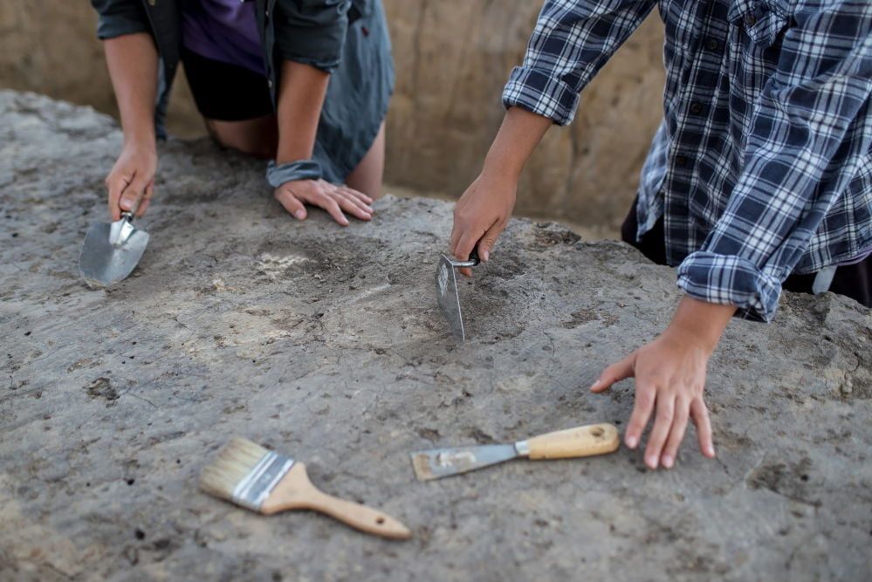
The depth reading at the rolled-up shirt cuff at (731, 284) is 1.19 meters.
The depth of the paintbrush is 1.21 meters.
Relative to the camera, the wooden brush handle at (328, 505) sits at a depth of 1.20 meters.
